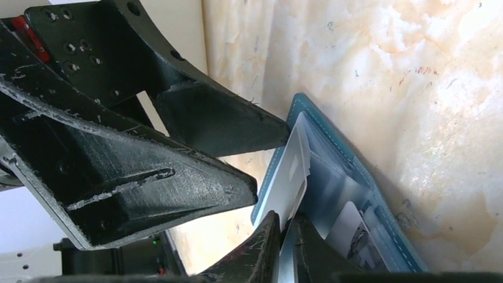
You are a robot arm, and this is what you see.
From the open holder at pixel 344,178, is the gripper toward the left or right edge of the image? left
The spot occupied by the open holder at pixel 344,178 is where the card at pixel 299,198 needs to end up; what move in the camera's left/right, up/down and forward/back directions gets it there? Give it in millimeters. right: 21 mm, then up: 10 mm, then back: 3 mm
